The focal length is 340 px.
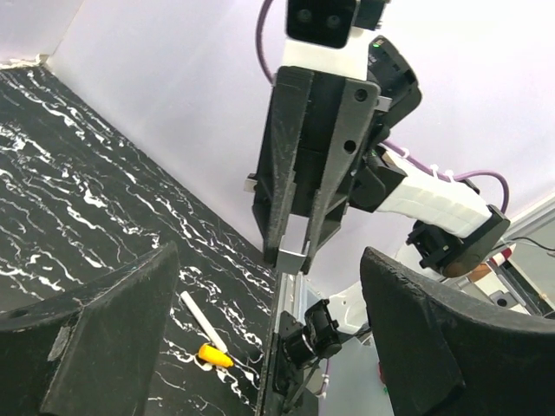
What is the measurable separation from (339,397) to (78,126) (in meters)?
0.775

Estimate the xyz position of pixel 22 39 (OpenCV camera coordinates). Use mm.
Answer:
(-489, -335, 660)

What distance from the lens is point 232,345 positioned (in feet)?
1.950

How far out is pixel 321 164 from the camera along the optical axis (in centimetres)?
22.7

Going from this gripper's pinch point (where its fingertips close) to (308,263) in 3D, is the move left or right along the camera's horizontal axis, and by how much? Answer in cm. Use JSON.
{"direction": "right", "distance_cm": 2.1}

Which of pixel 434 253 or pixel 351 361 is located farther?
pixel 351 361

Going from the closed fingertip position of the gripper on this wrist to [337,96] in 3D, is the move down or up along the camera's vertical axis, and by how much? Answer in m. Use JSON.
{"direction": "up", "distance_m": 0.090}

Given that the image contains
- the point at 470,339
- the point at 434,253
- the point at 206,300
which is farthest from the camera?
the point at 206,300

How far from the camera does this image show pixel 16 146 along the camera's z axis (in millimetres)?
538

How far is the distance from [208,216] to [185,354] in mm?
363

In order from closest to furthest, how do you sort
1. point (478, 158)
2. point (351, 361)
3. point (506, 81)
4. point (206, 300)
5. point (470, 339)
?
point (470, 339) → point (206, 300) → point (506, 81) → point (478, 158) → point (351, 361)

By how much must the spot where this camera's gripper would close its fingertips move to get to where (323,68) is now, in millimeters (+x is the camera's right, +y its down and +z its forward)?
(36, -113, 75)

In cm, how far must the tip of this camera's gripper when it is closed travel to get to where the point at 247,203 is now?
72.6

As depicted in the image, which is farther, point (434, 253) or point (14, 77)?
point (14, 77)

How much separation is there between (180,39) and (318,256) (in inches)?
24.48

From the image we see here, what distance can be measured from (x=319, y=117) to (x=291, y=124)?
24 millimetres

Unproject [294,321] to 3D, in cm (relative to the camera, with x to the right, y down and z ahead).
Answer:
(5.1, 24.5, 75.1)

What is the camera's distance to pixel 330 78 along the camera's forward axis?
21.2 centimetres

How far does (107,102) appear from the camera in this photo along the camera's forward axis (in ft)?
2.627

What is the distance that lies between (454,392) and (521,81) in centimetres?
80.2

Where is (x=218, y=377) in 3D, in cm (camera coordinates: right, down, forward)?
(-8.1, 26.1, 52.8)

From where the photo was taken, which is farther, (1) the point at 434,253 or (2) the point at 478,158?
(2) the point at 478,158

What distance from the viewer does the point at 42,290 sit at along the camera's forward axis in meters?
0.422

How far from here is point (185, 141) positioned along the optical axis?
0.820 m

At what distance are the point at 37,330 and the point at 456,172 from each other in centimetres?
83.7

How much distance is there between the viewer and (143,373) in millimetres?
110

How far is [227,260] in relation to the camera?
749mm
